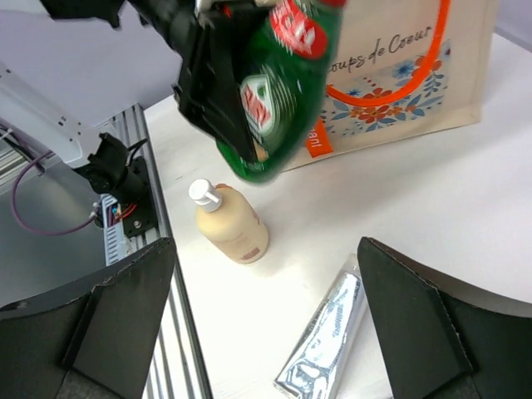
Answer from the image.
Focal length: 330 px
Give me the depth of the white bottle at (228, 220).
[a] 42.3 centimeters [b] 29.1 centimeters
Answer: [a] 42.3 centimeters
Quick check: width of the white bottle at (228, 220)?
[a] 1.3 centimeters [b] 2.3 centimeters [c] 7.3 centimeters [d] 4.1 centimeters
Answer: [c] 7.3 centimeters
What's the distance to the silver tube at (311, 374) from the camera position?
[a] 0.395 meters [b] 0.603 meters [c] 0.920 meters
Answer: [a] 0.395 meters
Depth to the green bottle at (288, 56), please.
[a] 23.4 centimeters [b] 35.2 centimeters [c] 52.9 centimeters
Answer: [a] 23.4 centimeters
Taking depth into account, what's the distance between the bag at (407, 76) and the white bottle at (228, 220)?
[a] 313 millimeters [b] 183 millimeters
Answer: [a] 313 millimeters
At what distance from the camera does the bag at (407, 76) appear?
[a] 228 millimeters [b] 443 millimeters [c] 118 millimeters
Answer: [b] 443 millimeters
